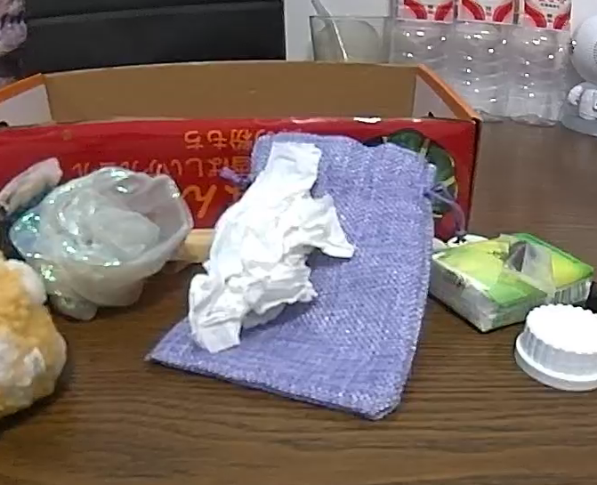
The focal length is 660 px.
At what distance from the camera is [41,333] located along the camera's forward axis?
8.63 inches

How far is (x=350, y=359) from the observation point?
0.240 metres

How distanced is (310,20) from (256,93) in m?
0.198

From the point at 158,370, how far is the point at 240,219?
0.235 ft

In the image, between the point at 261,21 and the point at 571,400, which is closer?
the point at 571,400

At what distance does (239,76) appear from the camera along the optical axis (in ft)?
1.685

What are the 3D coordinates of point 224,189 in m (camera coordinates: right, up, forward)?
(-0.036, 0.026, 0.326)

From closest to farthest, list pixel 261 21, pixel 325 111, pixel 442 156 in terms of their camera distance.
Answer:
pixel 442 156, pixel 325 111, pixel 261 21

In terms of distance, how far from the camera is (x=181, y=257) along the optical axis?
0.323m

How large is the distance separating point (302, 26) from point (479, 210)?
15.21 inches

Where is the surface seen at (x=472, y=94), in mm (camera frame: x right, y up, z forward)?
(186, 164, 688)

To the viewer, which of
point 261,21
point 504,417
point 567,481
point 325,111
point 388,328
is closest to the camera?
point 567,481

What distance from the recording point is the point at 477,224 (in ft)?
1.280

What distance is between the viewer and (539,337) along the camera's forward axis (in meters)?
0.239

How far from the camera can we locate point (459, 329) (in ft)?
0.897

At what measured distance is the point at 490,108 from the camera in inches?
27.16

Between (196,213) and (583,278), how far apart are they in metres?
0.189

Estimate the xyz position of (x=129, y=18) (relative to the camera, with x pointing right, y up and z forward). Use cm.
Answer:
(-16.2, 22.3, 60.5)

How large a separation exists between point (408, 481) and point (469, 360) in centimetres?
7.5

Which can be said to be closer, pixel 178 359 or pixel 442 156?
pixel 178 359

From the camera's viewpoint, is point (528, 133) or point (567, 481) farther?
point (528, 133)

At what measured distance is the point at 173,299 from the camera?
303 millimetres

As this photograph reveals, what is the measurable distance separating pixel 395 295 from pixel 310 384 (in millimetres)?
52
